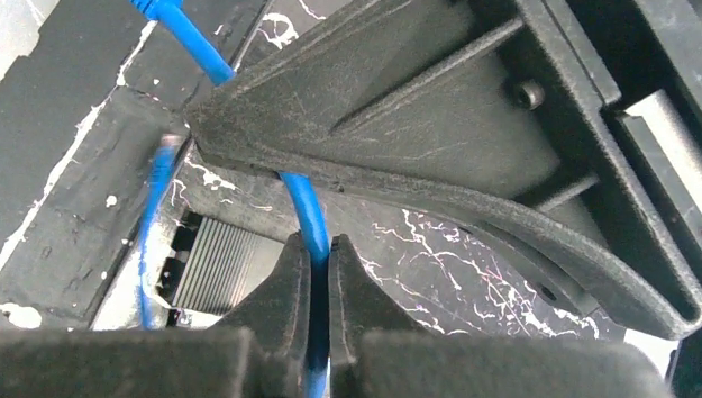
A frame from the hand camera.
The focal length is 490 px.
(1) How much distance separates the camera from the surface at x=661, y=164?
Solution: 10 cm.
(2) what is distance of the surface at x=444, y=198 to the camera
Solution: 11 cm.
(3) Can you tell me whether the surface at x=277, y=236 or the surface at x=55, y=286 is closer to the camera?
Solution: The surface at x=55, y=286.
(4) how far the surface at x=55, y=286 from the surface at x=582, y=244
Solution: 33 cm.
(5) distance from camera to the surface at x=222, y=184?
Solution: 38 cm.
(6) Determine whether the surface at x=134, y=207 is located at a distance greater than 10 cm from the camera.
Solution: Yep.
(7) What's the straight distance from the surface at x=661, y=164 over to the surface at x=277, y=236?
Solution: 33 cm.
